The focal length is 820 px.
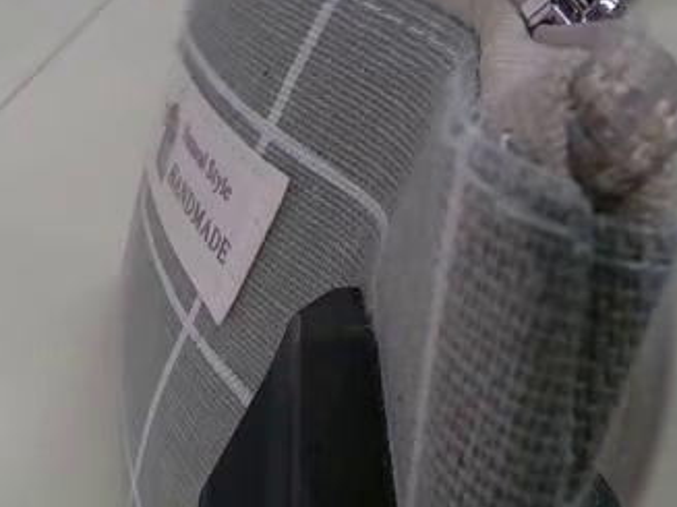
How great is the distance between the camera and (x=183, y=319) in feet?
0.44

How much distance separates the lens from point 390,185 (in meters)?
0.09

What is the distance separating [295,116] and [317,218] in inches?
0.61

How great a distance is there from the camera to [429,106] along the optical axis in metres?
0.09

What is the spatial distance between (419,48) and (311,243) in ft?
0.09

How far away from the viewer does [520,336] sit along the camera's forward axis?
0.06 m

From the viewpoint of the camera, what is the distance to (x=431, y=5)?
0.09 m

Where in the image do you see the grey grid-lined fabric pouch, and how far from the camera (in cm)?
(319,181), 10.5 cm

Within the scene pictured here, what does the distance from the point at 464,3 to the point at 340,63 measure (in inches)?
0.95

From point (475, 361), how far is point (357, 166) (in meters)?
0.05

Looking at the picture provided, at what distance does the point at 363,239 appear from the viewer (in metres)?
0.10

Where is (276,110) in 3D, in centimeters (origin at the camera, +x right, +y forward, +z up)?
(-0.9, 11.5, 2.0)

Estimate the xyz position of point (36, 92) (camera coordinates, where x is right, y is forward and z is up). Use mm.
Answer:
(-133, 354, 71)

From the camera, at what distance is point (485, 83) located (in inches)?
2.60

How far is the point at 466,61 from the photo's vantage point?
0.08 m
